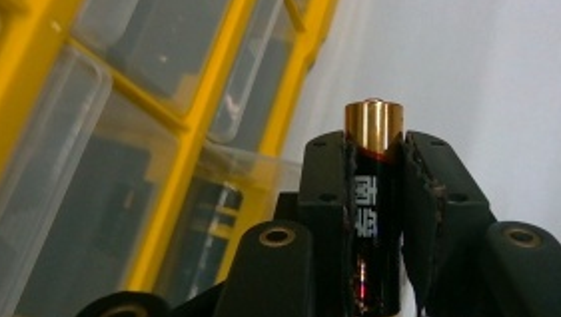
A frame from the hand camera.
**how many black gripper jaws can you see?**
two jaws

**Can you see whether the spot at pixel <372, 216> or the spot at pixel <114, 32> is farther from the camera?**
The spot at pixel <114, 32>

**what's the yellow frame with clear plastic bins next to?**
the black gripper, on its left

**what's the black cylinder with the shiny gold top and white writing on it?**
it's a battery.

